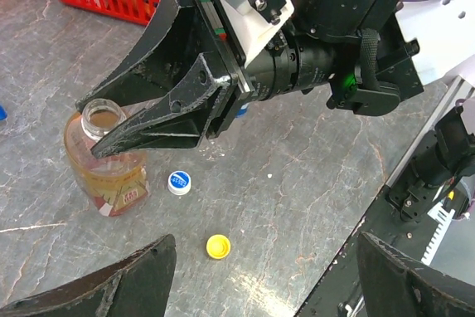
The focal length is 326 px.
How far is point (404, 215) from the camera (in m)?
0.524
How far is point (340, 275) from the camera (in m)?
0.462
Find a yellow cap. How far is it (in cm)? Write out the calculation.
Pixel: (217, 246)
Edge pixels: (217, 234), (217, 259)
Size in the image = 259 − 234 = 25 px
Real size ≈ 3.2 cm
Depth = focal length × real size ÷ size in the image = 326 × 3.2 ÷ 25 = 41.7 cm
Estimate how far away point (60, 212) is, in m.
0.393
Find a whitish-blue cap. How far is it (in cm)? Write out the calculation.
Pixel: (178, 182)
Edge pixels: (167, 183), (191, 183)
Size in the image = 191 − 167 = 24 px
Real size ≈ 3.0 cm
Depth = focal length × real size ÷ size in the image = 326 × 3.0 ÷ 24 = 40.8 cm
